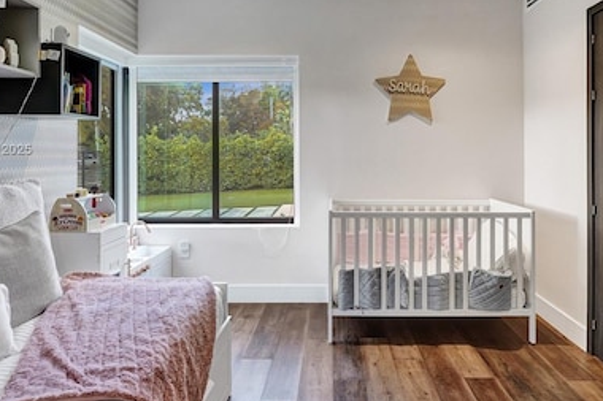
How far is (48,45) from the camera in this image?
7.74 ft

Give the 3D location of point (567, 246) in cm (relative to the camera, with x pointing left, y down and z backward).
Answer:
(-171, 29, -304)

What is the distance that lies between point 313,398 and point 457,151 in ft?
7.29

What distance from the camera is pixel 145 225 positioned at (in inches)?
153

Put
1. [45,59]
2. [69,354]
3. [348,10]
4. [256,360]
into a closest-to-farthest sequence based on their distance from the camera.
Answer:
1. [69,354]
2. [45,59]
3. [256,360]
4. [348,10]

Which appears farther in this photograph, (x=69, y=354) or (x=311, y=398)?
(x=311, y=398)

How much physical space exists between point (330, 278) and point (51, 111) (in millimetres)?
1799

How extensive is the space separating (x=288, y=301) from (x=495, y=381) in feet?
5.91

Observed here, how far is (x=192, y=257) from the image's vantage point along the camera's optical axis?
4.01 meters

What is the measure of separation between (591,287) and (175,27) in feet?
11.4

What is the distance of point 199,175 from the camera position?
4.11m

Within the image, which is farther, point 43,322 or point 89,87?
point 89,87

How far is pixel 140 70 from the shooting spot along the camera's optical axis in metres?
4.01

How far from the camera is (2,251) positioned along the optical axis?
193 centimetres

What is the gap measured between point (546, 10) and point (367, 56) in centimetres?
134

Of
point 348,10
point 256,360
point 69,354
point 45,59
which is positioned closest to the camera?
point 69,354

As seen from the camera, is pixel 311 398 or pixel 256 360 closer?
pixel 311 398

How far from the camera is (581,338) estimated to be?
292 centimetres

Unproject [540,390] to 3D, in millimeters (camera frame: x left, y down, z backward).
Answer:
(-1199, 943, -2441)

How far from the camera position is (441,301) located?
10.1 feet

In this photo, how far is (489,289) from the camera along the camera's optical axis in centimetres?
301

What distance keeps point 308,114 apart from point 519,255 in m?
1.86

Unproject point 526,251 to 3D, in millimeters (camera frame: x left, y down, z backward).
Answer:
(-1444, 320, -3046)
